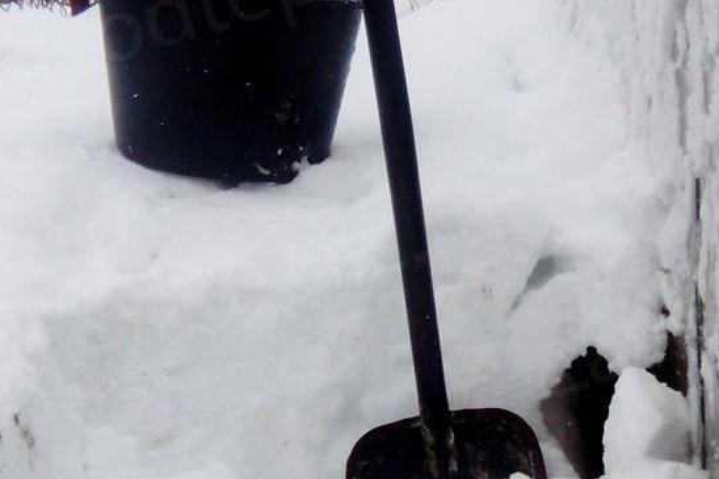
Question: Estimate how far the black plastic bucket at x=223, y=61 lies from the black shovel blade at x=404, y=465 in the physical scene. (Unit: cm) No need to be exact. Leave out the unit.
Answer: 62

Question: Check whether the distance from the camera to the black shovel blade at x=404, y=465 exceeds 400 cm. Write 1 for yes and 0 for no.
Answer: 0

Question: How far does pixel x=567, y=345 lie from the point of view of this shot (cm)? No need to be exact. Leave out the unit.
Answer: 206

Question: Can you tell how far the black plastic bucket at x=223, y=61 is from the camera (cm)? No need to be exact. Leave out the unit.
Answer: 215

